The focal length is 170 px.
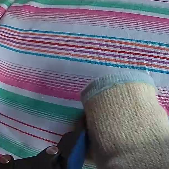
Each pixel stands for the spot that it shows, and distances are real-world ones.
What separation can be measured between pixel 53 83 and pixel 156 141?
0.349 feet

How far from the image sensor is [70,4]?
7.90 inches

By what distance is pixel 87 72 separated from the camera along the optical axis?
0.515 ft

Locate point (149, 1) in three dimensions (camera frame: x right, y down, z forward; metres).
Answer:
(0.074, -0.102, 0.176)

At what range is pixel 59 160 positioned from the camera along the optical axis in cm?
8.2

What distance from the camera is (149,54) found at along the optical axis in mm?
149

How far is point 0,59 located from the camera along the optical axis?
181mm

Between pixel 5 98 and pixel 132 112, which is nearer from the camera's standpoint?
pixel 132 112

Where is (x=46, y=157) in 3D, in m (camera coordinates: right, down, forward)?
(-0.021, 0.037, 0.081)

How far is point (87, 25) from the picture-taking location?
18.0cm

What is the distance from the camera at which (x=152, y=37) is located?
0.155 meters

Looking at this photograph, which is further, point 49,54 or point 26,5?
point 26,5

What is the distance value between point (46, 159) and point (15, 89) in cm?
10.7

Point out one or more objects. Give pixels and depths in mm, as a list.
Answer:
- rolled knit glove (128, 128): 92 mm

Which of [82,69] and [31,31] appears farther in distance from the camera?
[31,31]

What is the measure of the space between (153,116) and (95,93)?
1.53 inches

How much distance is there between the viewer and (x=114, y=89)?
0.342 feet

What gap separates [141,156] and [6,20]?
0.229m
